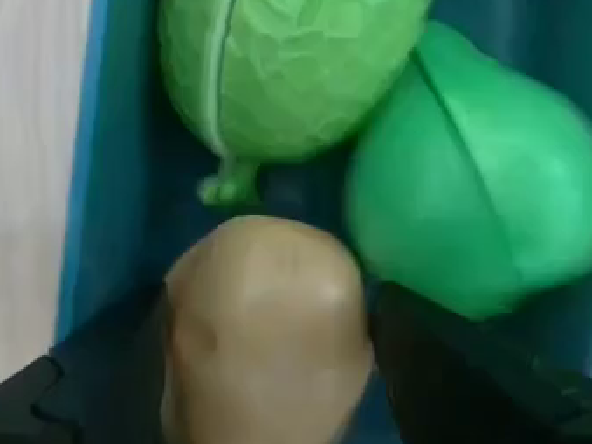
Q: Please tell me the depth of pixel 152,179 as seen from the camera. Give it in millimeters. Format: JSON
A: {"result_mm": 125}
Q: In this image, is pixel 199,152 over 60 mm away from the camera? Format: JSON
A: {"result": true}
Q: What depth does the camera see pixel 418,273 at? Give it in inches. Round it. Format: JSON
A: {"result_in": 4}
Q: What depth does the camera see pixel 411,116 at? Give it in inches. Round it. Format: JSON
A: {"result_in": 4}
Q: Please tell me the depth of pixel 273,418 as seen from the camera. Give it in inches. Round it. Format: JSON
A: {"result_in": 4}
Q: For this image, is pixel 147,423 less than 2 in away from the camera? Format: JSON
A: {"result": false}
